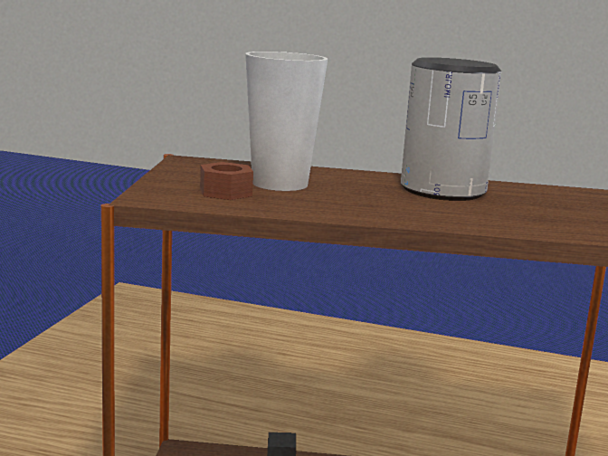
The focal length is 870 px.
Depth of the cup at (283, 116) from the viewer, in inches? It's about 27.2 inches away.
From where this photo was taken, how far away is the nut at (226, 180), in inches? Around 26.5 inches.
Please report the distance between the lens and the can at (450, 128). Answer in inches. 27.4 inches from the camera.
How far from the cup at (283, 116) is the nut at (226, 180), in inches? Looks like 2.8 inches.
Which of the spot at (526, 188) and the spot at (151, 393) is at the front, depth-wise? It's the spot at (526, 188).
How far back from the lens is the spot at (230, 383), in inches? Approximately 42.0 inches.
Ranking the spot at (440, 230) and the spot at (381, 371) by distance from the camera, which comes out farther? The spot at (381, 371) is the farther one.
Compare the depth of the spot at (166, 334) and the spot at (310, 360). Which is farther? The spot at (310, 360), by depth.
